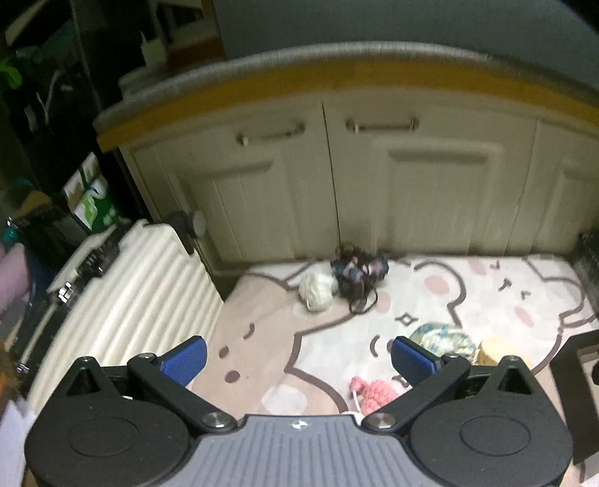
How far is the white yarn ball at (x=316, y=290) from where the picture was taken? No need to be exact. Write numbers in words.
Forty-four centimetres.

Please give distance of the point at (x=384, y=141) from the point at (x=511, y=210). No need to be exact. Write numbers in words.
Twenty-eight centimetres.

What's the distance from my viewpoint to the point at (x=532, y=292)? No need to be exact. Write numbers in words.
Thirty-eight centimetres.

Guess how far the dark tangled skein at (x=359, y=273) is from the lens. No need to be exact. Write numbers in words.
Forty-four centimetres.

Depth reading at the point at (x=384, y=141)? No need to be exact. Write numbers in words.
Thirty-seven centimetres.

The point at (x=526, y=236) is less than 30 centimetres from camera, true? Yes or no?
No.

From the camera's point of view, is the point at (x=176, y=178) more than 20 centimetres away? Yes or no?
Yes.

From the camera, how far is the point at (x=511, y=210)? No need to be exact. Write numbers in words.
Forty centimetres.

